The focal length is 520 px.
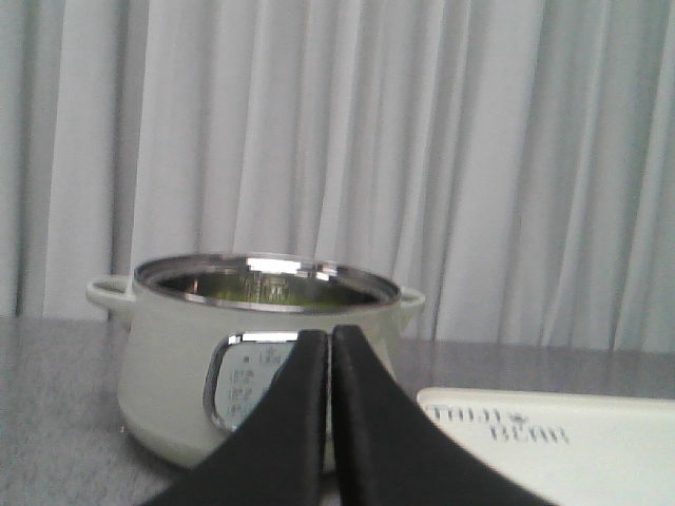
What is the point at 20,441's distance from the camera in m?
0.422

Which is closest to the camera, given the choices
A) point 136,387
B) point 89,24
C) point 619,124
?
point 136,387

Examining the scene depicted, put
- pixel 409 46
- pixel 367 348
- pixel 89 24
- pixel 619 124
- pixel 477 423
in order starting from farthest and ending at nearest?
1. pixel 619 124
2. pixel 409 46
3. pixel 89 24
4. pixel 477 423
5. pixel 367 348

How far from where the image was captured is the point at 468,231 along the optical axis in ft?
2.702

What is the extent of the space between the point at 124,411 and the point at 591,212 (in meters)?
0.762

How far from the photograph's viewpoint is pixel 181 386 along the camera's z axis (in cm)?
36.9

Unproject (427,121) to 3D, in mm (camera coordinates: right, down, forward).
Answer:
(151, -161, 777)

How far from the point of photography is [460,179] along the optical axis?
0.826 metres

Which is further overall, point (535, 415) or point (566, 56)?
point (566, 56)

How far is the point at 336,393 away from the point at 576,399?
590 mm

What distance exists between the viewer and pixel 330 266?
1.902 ft

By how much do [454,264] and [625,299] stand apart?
0.305m

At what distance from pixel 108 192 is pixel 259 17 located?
12.99 inches

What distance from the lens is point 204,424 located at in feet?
1.188

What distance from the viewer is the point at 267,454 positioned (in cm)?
6.9

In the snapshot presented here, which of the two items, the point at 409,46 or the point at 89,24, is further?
the point at 409,46

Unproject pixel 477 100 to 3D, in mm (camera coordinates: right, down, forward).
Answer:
(235, -201, 813)

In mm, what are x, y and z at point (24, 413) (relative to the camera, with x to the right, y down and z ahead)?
(-269, 165, 466)

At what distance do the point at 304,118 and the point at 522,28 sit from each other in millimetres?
355

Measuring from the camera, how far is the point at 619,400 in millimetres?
598

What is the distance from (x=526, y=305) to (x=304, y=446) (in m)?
0.870

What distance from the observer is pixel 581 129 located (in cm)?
82.7

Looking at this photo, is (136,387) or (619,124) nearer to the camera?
(136,387)
